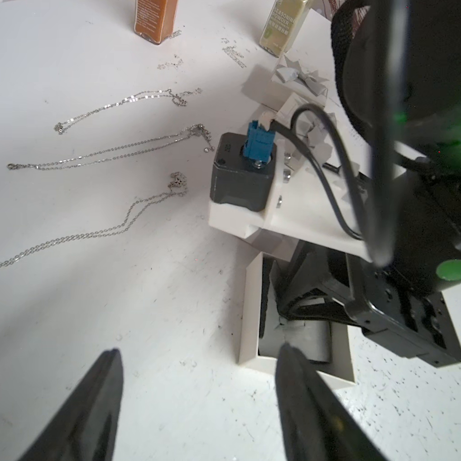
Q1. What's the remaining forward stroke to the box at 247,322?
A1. Approximately 9.9 centimeters

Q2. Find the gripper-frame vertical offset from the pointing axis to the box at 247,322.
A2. Down: 9.8 centimeters

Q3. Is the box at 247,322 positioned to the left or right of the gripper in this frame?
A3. Right

